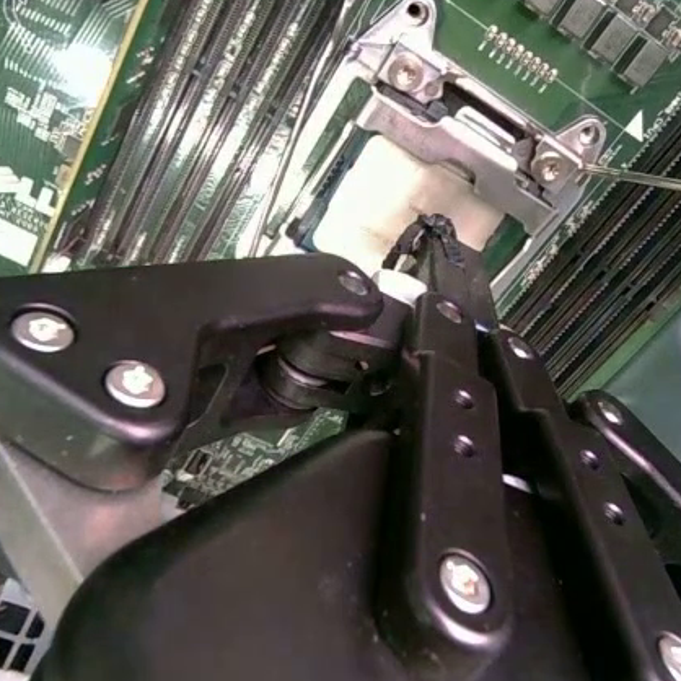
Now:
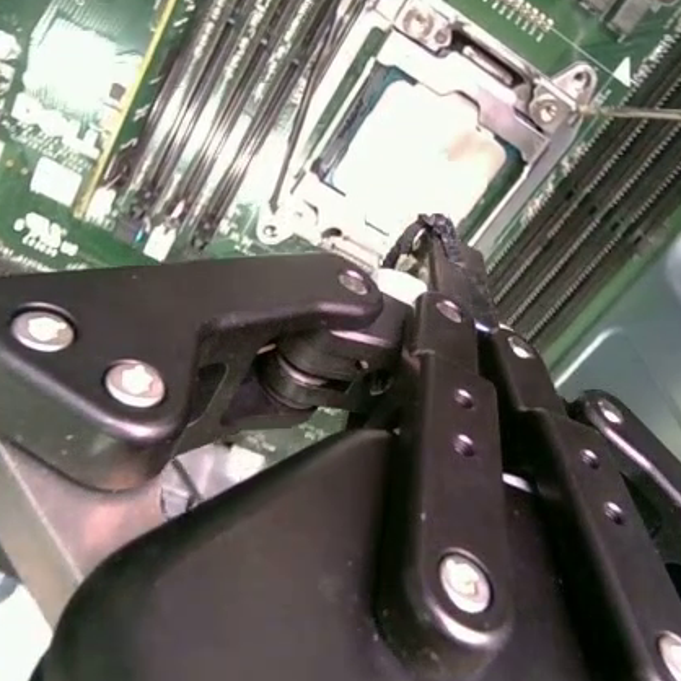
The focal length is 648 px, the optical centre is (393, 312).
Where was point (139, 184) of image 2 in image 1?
[100, 245]
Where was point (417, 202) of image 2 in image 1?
hidden
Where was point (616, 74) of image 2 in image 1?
[628, 128]
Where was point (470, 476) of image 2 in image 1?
on the gripper
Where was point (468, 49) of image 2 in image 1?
[462, 103]
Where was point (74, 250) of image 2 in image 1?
hidden
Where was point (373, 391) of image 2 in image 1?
on the gripper
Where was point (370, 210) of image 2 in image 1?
hidden
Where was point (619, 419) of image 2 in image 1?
on the gripper
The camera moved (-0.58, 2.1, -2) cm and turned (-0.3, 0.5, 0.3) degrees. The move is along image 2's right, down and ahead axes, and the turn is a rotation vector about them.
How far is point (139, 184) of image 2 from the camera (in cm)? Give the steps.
Match in image 1: (100, 245)
Lens distortion: small
Without the rotation = (100, 245) rotated by (0.3, -0.5, -0.3) degrees = (93, 243)
Disparity in y = 243 - 184 = 59 px
Pixels from centre = 243 - 312 = -69 px
Depth = (focal length * move down - pixels from centre * move ahead) / disparity = (648 * 2.1 - (-69) * (-2)) / 59 = (1360.8 - 138) / 59 = 1222.8 / 59 = 20.7 cm
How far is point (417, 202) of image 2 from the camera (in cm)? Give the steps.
Match in image 1: hidden, so can't triangulate
Depth by eye: about 20.9 cm
